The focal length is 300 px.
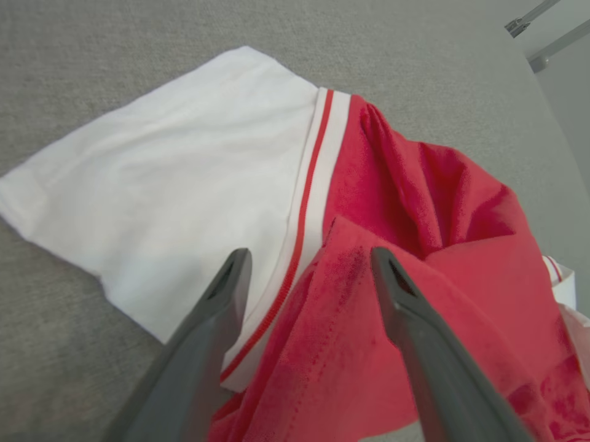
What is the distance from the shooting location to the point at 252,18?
198mm

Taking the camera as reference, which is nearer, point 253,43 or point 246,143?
point 246,143

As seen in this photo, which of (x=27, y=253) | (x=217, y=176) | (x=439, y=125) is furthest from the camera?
(x=439, y=125)

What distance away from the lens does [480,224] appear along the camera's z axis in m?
0.158

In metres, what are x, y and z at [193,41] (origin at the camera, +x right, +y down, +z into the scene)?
(-0.057, -0.101, 0.170)

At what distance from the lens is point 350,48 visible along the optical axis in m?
0.235

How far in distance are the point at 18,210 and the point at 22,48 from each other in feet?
0.249

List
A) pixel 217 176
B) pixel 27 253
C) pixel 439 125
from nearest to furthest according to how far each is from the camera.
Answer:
pixel 27 253, pixel 217 176, pixel 439 125

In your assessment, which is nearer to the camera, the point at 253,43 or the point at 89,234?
the point at 89,234

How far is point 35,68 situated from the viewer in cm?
12.9

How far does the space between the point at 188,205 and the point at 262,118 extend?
0.212 feet

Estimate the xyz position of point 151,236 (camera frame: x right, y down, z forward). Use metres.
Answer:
(-0.056, 0.006, 0.122)

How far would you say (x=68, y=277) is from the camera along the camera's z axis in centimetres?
11.2

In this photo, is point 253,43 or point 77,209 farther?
point 253,43

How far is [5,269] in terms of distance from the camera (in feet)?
0.344

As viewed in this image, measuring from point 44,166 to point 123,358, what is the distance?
0.079 m

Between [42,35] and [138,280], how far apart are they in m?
0.121

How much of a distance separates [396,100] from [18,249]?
24.8 cm

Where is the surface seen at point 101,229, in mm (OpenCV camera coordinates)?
(-73, 3, 118)

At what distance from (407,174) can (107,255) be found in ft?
0.459

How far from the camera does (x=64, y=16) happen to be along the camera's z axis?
143 millimetres

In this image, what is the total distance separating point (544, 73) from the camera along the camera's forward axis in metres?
0.828

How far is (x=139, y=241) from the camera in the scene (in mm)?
120
